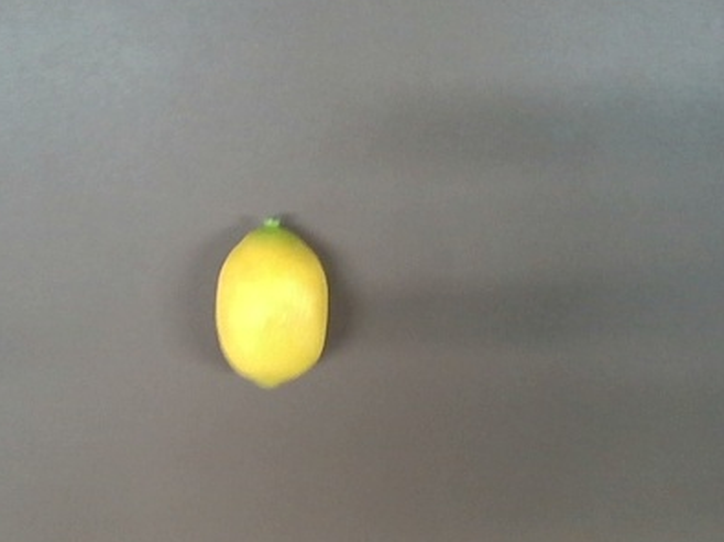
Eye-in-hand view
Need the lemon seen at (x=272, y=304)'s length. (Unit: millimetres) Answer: About 94 mm.
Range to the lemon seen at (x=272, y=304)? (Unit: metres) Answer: Depth: 0.376 m.
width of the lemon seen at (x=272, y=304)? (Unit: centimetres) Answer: Around 6.2 cm, I'd say.
